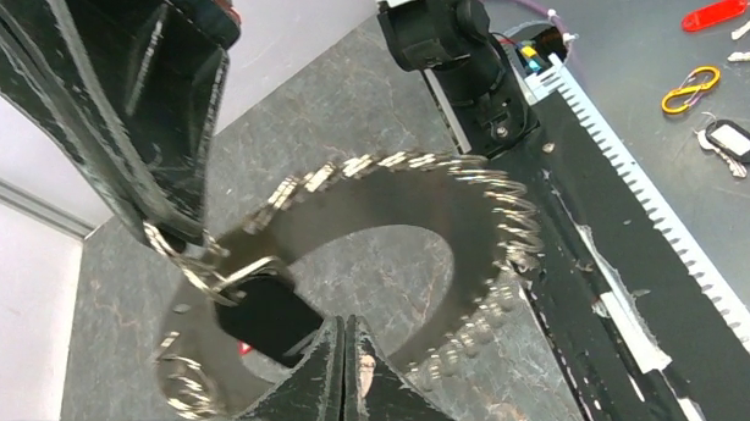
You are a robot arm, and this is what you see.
Query: With the gripper not moving, is it right or left that the dark tag must go in the image to align with it?
1: left
2: right
Result: 1
Query: So in this shot, is the yellow hook right or left of the black-headed key?
1: right
2: left
Result: 1
Query: The black-headed key is where the yellow hook needs to go. Does it have to move closer to the camera or farther from the camera?
1: closer
2: farther
Result: 1
Query: Down or up in the picture: which way must the black-headed key go to end up at the dark tag?
1: down
2: up
Result: 2
Query: Benchmarked against the dark tag, is the black-headed key farther or closer from the viewer's standpoint?
1: closer
2: farther
Result: 1
